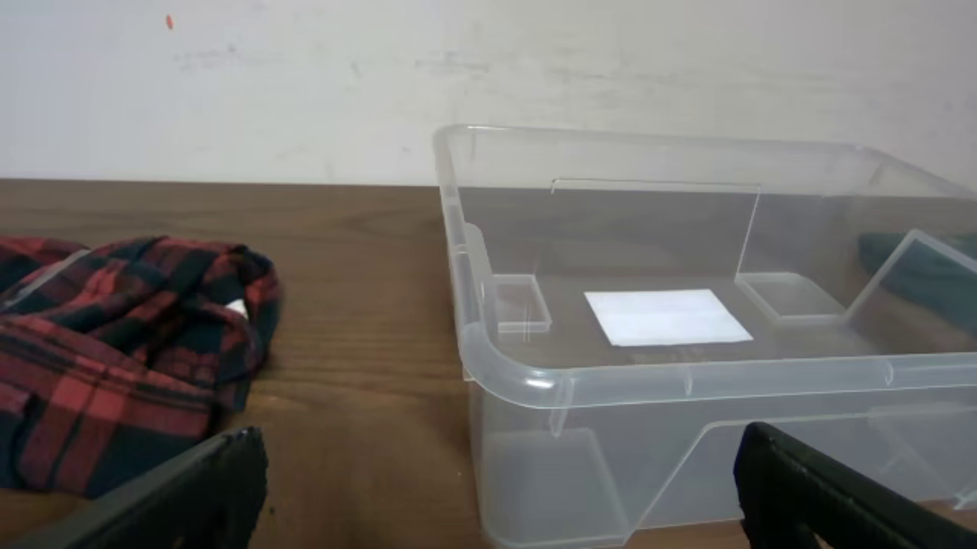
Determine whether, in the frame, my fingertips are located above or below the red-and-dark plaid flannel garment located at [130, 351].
Below
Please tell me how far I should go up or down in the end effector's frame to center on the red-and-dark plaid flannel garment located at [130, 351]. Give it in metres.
Down 0.088 metres
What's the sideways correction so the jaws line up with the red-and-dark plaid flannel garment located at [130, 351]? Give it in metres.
Left 0.204 metres
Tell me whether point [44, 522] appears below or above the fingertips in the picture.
Below
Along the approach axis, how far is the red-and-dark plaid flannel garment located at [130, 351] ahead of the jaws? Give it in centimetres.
Roughly 15.9 centimetres
